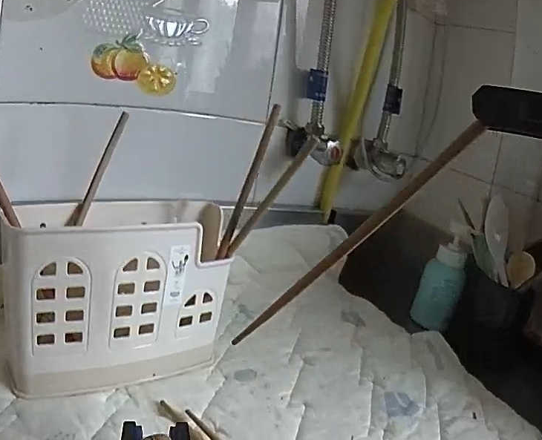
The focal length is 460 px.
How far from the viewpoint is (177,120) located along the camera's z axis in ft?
1.699

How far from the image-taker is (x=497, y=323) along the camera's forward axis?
22.44 inches

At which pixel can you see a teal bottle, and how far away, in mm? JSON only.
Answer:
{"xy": [439, 286], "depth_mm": 634}

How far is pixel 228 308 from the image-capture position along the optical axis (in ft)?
1.771

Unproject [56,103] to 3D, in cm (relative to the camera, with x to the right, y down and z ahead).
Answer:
(-21.3, -13.1, 43.1)

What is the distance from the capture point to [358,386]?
0.434 meters

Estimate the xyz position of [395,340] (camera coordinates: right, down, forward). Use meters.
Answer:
(0.161, 0.142, 0.549)

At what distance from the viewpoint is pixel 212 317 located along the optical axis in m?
0.405

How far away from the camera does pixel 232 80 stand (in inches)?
21.47

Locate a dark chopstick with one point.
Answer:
(364, 237)

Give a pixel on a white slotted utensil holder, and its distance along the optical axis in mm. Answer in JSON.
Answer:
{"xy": [116, 301], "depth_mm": 327}

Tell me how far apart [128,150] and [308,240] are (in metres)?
0.277

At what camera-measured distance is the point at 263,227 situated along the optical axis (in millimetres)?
605

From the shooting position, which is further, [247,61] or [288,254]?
[288,254]

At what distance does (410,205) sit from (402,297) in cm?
16.6

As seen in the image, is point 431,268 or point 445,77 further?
point 445,77

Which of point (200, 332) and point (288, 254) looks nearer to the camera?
point (200, 332)

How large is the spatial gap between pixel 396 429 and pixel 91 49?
477mm

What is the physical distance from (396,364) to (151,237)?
31.9 centimetres

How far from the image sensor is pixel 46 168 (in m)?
0.443
